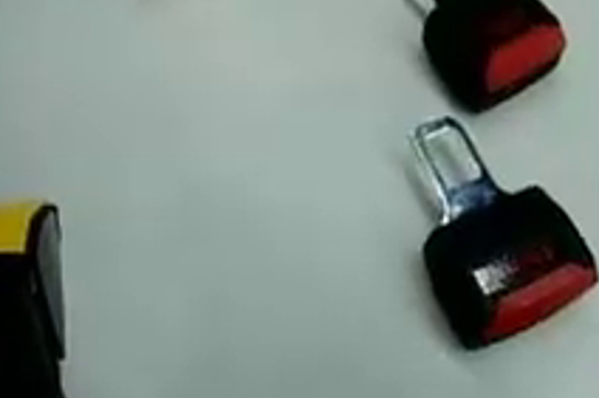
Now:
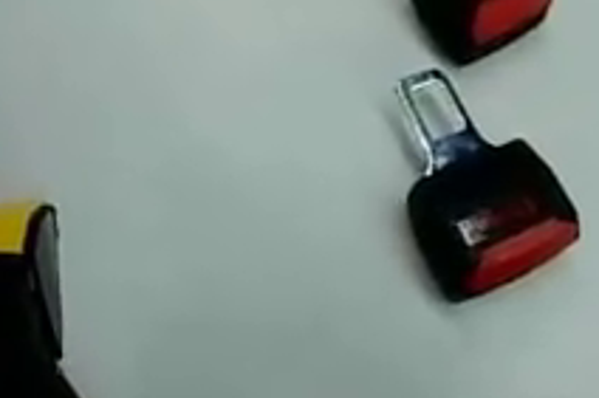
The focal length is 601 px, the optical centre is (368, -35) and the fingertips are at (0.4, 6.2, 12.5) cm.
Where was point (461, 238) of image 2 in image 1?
[478, 287]
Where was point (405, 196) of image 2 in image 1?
[421, 245]
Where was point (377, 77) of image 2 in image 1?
[389, 126]
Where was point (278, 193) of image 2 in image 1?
[293, 241]
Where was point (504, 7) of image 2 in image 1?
[518, 53]
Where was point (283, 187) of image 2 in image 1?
[299, 236]
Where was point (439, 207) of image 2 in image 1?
[456, 256]
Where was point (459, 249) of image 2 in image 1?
[476, 298]
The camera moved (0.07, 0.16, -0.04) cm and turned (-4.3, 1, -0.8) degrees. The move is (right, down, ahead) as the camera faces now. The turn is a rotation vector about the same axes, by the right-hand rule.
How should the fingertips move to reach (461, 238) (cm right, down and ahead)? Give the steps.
Same point in image 1: (478, 287)
Lens distortion: too large to triangulate
Depth by eye ≈ 18.4 cm
Right of the camera ≈ 3.1 cm
Down from the camera ≈ 9.1 cm
Offset = (right, down, depth) − fingertips = (3.1, 9.1, 18.4) − (0.4, 6.2, 12.5) = (2.7, 2.9, 5.9) cm
Is that point where the fingertips would close? no
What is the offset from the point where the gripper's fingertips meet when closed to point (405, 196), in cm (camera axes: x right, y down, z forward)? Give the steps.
Same point in image 1: (421, 245)
Lens distortion: too large to triangulate
Depth by eye ≈ 21.2 cm
Right of the camera ≈ 1.4 cm
Down from the camera ≈ 8.6 cm
Offset = (right, down, depth) − fingertips = (1.4, 8.6, 21.2) − (0.4, 6.2, 12.5) = (1.0, 2.4, 8.7) cm
Is that point where the fingertips would close? no
